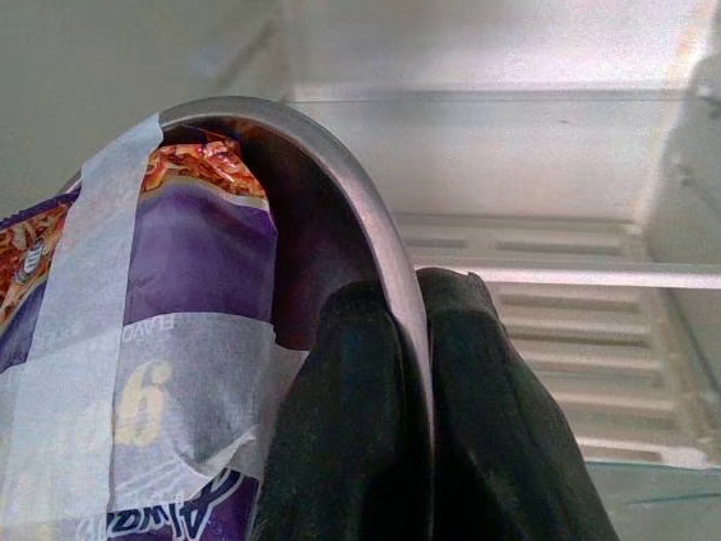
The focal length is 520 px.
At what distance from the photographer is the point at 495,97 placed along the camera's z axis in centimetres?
43.2

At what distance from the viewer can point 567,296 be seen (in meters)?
0.425

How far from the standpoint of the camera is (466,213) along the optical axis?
1.688 ft

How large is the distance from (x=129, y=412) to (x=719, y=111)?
462 millimetres

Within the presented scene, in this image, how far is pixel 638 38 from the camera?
384 mm

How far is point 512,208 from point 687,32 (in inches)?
7.68

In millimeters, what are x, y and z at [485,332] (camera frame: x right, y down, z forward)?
(17, 8, 71)

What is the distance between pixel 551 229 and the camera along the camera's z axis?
1.590 feet

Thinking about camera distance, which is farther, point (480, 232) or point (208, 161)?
point (480, 232)

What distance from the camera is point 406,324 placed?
0.077 metres

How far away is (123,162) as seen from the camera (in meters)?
0.119

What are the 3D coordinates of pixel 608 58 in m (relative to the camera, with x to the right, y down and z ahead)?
(0.192, -0.165, 0.397)

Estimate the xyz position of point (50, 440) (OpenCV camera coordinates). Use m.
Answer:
(-0.056, 0.031, 0.094)

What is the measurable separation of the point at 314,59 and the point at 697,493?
0.422 m

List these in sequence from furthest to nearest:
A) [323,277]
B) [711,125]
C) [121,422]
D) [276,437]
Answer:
[711,125] > [323,277] > [121,422] > [276,437]

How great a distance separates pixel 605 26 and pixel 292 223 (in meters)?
0.370

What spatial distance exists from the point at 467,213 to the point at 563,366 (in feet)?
0.619

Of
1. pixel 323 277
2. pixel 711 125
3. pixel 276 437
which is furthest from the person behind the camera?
pixel 711 125

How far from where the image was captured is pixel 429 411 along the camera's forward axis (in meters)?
0.069

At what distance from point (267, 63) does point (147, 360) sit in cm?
35.4

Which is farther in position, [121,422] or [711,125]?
[711,125]

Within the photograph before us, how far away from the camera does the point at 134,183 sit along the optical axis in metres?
0.112

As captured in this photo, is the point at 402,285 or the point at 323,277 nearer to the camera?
the point at 402,285
